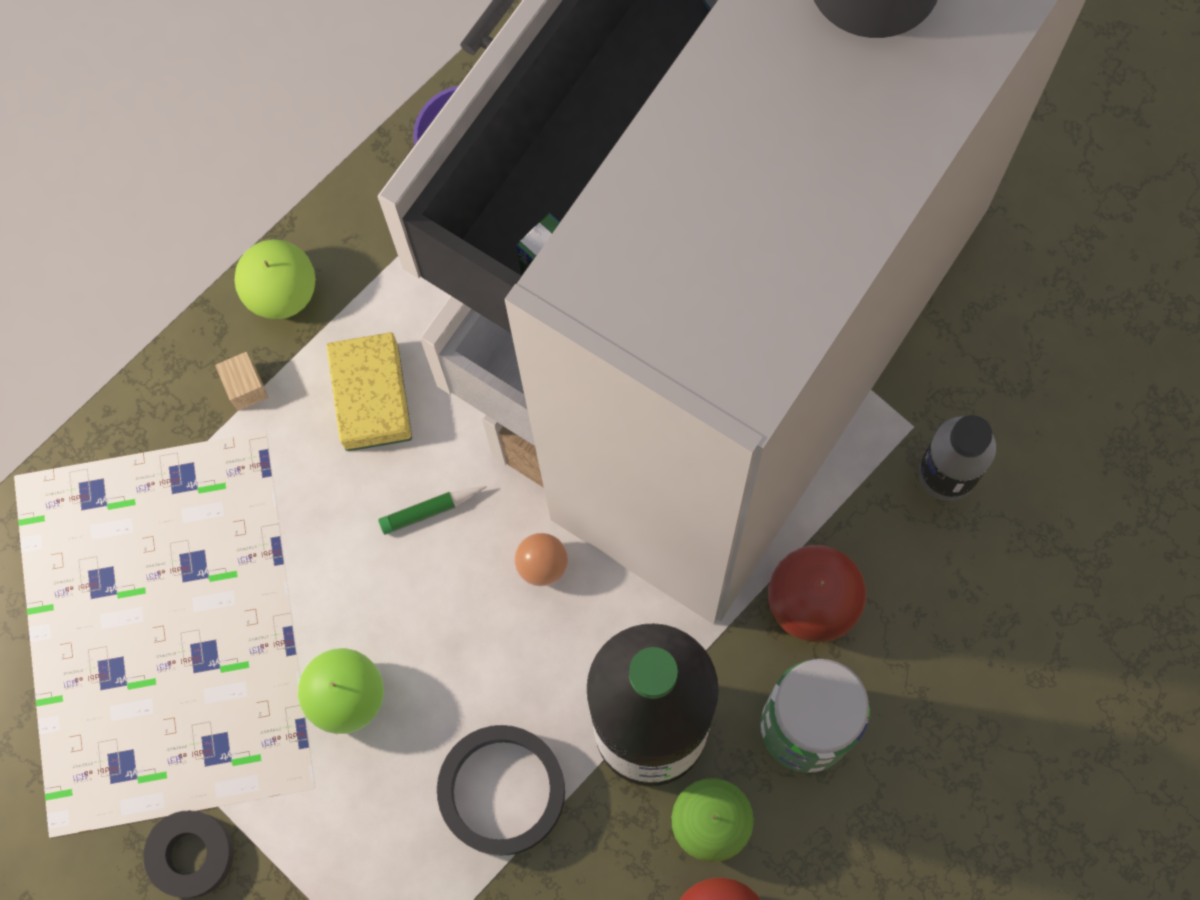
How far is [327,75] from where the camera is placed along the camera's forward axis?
2554mm

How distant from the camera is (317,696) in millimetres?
1379

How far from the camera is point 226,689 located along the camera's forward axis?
144.1 cm

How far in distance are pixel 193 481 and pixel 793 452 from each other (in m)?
0.572

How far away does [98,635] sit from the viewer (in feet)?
4.773

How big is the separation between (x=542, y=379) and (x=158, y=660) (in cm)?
53.2

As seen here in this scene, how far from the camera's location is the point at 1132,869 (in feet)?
4.561

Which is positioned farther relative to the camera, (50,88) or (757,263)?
(50,88)

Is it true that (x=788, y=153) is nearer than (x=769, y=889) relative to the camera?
Yes

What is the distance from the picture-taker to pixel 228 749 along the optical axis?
1428 millimetres

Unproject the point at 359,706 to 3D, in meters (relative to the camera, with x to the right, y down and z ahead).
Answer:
(-0.184, 0.196, 1.382)

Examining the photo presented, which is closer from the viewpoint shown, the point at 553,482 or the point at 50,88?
the point at 553,482

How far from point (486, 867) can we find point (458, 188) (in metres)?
0.587

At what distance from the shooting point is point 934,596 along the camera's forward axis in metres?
1.450

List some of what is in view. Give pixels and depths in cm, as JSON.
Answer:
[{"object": "marker", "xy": [425, 509], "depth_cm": 146.2}, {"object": "block", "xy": [241, 381], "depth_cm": 147.7}]

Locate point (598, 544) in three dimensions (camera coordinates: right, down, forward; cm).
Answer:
(-0.1, 7.5, 144.0)

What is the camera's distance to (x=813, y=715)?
50.94 inches

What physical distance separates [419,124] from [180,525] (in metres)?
0.391
